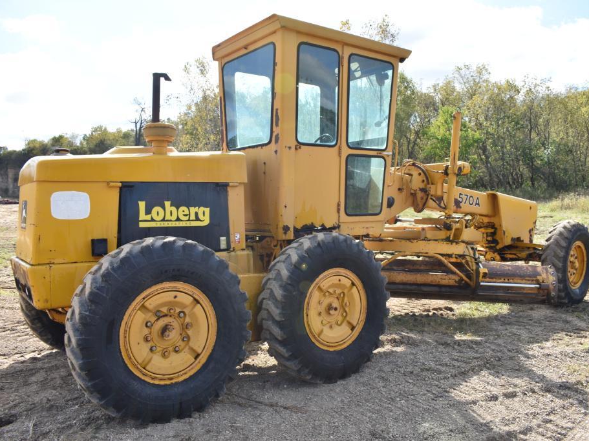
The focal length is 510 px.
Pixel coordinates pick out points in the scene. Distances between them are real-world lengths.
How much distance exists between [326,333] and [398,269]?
2.21 metres

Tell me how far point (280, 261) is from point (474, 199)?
12.6ft

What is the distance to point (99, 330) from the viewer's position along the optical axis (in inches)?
118

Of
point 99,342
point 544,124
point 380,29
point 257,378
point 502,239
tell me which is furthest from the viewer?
point 544,124

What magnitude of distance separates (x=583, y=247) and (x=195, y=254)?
19.2 feet

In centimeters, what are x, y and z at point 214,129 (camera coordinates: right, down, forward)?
(-410, -466, 2606)

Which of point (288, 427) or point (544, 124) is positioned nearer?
point (288, 427)

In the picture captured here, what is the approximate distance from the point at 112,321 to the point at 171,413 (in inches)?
27.3

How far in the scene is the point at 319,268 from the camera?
392 cm

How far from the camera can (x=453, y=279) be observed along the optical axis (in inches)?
232

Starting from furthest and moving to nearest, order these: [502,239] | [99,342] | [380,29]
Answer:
[380,29] > [502,239] > [99,342]

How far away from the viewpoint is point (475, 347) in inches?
192

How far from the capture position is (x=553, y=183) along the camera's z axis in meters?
30.3

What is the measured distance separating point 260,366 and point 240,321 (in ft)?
3.15

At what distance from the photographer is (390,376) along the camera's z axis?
4.06 metres

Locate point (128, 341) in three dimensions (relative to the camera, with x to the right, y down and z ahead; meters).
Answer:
(-1.02, 0.74, 3.13)

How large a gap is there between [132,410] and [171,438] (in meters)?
0.30

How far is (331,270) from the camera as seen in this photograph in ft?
13.2

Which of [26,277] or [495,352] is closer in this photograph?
[26,277]

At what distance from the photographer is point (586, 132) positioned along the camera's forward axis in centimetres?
2964

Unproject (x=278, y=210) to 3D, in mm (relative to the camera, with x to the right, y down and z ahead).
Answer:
(-132, -88, 4329)

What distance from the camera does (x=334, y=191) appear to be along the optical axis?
4661 mm
